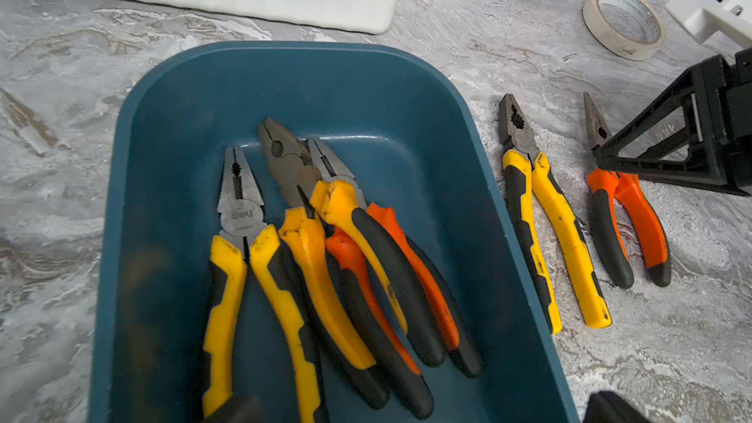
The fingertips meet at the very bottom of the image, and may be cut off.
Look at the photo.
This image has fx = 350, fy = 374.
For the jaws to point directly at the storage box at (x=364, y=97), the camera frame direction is up.
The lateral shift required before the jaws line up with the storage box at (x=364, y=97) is 4 cm left.
